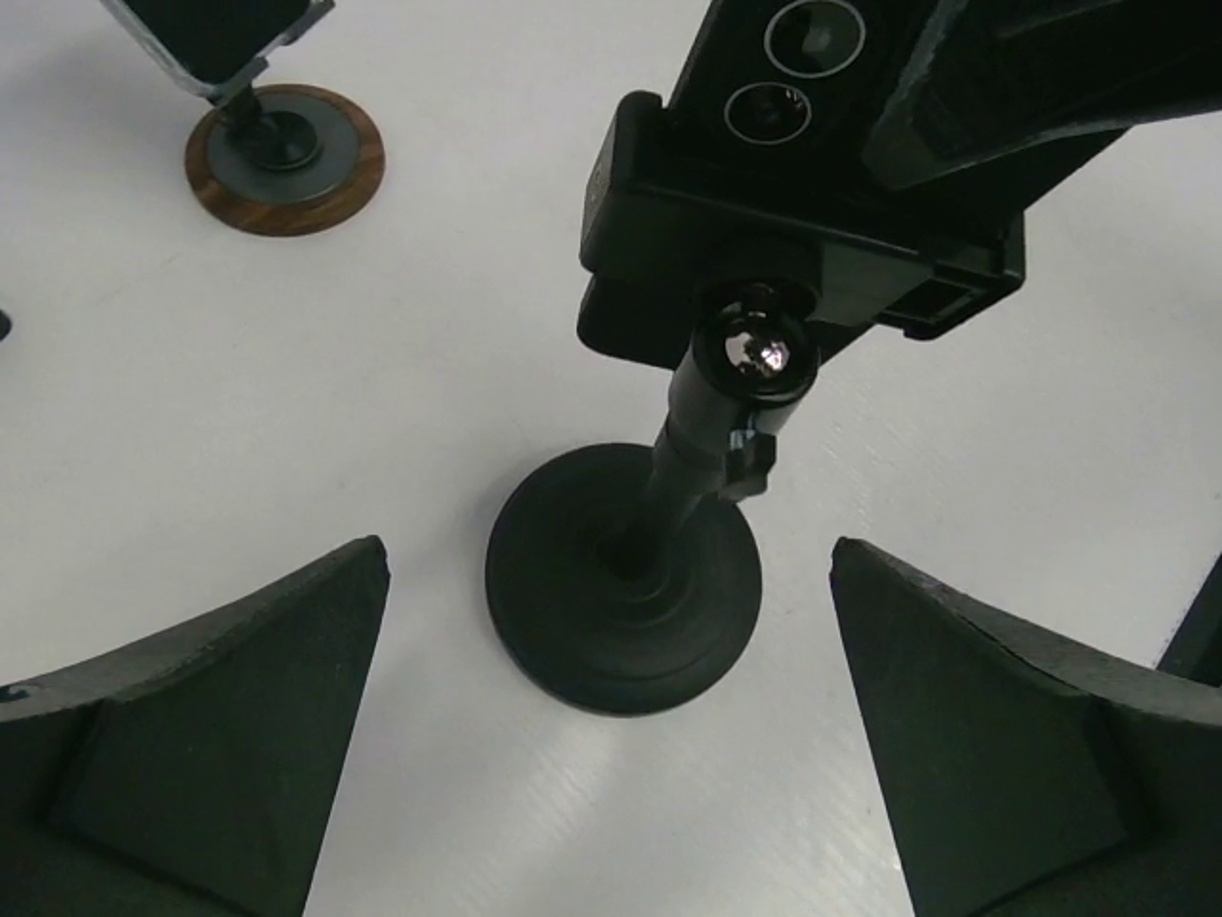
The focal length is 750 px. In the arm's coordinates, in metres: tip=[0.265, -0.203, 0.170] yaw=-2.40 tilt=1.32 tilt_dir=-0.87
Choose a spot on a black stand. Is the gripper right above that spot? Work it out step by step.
Black stand: at (625, 581)
Spot straight below the gripper: (560, 678)
Offset right in the picture ≈ 0.024 m
Offset up in the picture ≈ 0.036 m
Picture right, in the arm's axes = (cos(yaw), sin(yaw)) = (cos(-2.40), sin(-2.40)) = (-0.737, -0.675)
Picture up, in the arm's axes = (-sin(yaw), cos(yaw)) = (0.675, -0.737)
Move = offset right × picture right + offset up × picture up = 0.024 × (-0.737, -0.675) + 0.036 × (0.675, -0.737) = (0.007, -0.043) m
Goal = tip + move = (0.265, -0.203) + (0.007, -0.043) = (0.272, -0.246) m
Distance to move = √(0.007² + (-0.043)²) = 0.044 m
Lined up (within 0.02 m)? 0.044 ≥ 0.02, so no
